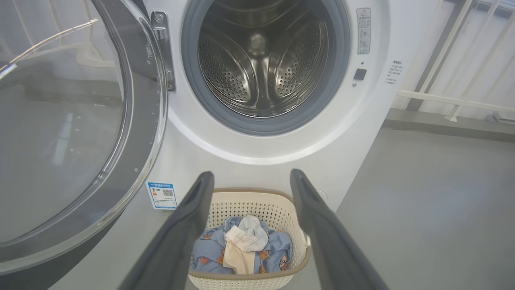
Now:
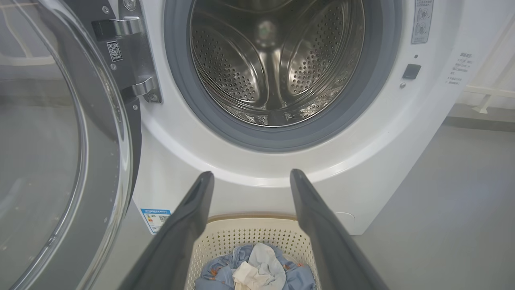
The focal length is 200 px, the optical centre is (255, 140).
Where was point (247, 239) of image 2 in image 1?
[237, 212]
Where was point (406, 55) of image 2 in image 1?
[355, 62]
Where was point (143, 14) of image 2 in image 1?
[168, 26]
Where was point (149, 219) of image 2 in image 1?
[153, 193]
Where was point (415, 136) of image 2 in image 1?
[367, 124]
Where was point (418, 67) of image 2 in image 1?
[364, 70]
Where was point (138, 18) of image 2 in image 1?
[164, 28]
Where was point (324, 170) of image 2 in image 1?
[299, 152]
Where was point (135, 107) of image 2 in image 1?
[158, 92]
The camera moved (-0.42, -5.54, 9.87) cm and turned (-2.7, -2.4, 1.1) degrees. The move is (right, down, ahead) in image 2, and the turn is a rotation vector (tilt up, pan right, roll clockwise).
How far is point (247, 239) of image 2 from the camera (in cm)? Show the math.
In image 1: (237, 212)
Lens distortion: small
With the camera's turn undone = (237, 212) rotated by (2.7, 2.4, -1.1) degrees = (247, 202)
Parallax in y = 202 − 239 = -37 px
Pixels from centre = 202 − 140 = 62 px
Depth = (focal length × move down − pixels from centre × move ahead) / parallax = (200 × (-5.54) − 62 × 9.87) / (-37) = (-1108 − 611.94) / (-37) = -1719.94 / (-37) = 46.5 cm
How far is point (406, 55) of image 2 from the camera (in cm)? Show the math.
In image 1: (355, 62)
Lens distortion: too large to triangulate
Estimated depth ≈ 27.2 cm
